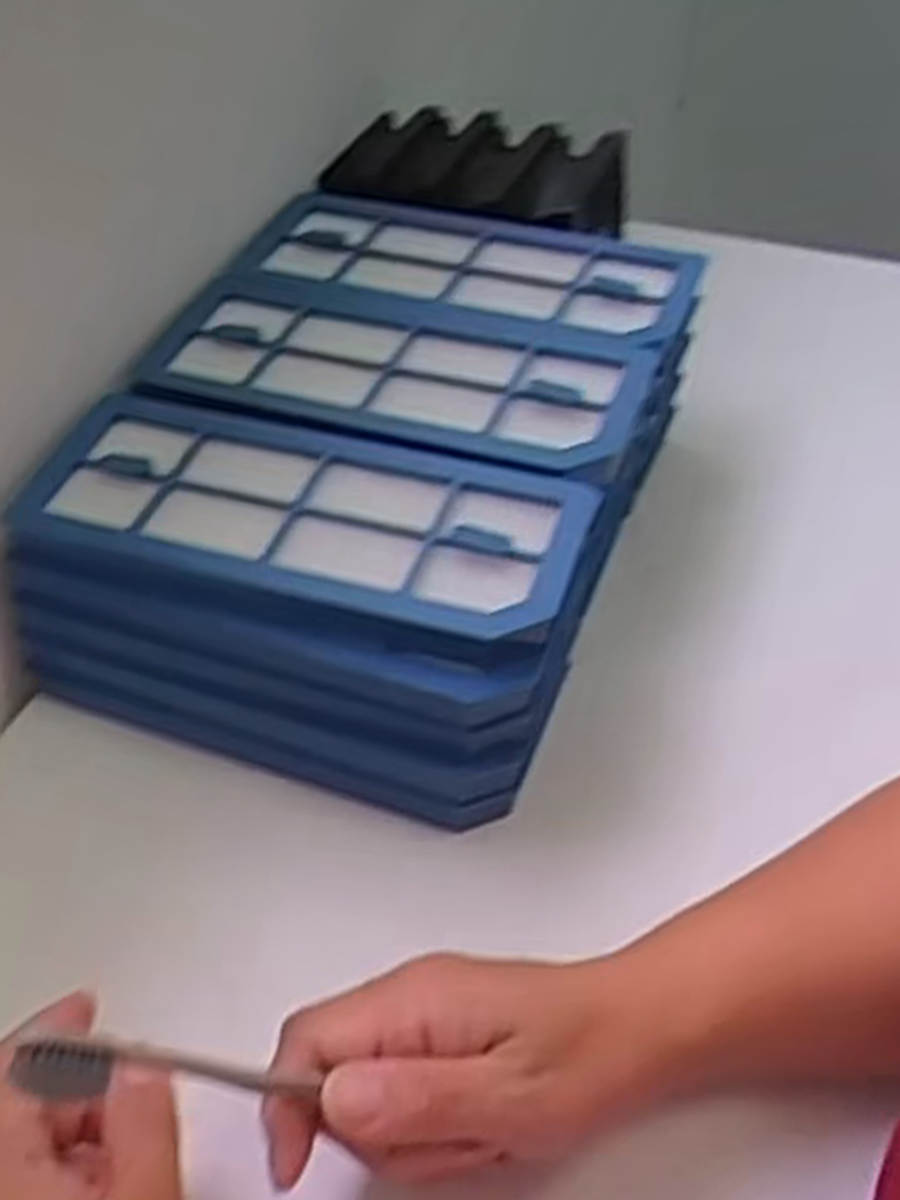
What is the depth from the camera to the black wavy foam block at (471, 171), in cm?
65.8
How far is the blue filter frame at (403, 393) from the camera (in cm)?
52.8
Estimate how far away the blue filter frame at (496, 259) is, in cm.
58.6
